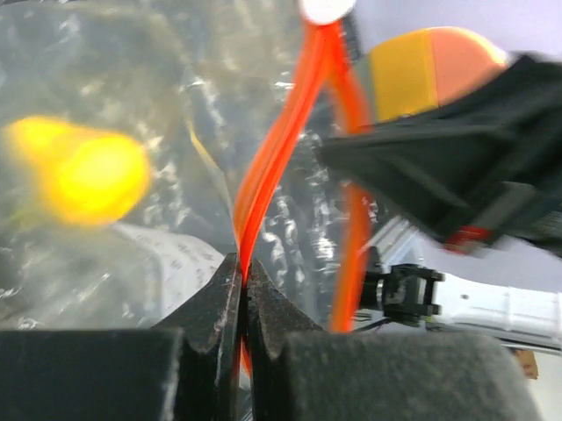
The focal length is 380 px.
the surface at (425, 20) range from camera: 68 cm
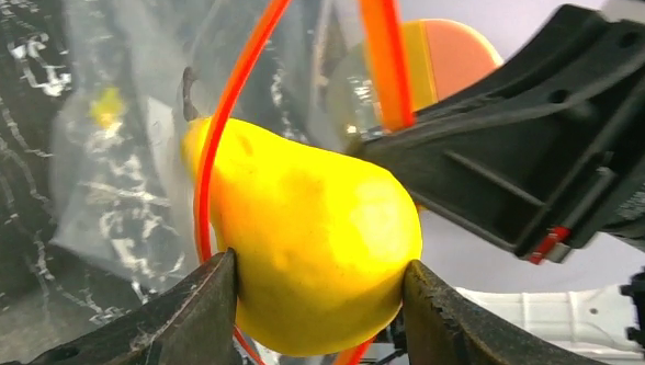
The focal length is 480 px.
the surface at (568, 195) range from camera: 19 cm
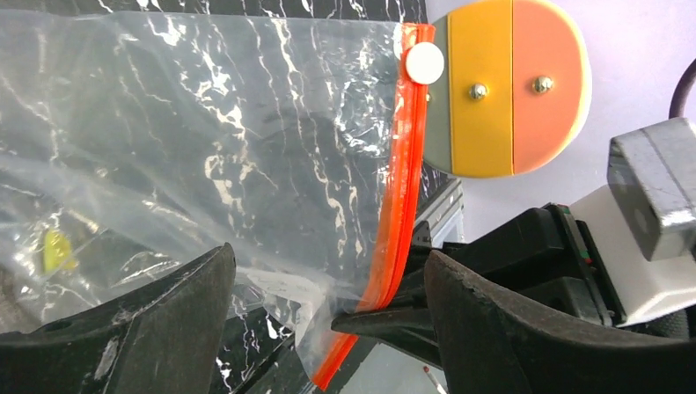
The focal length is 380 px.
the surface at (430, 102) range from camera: 55 cm
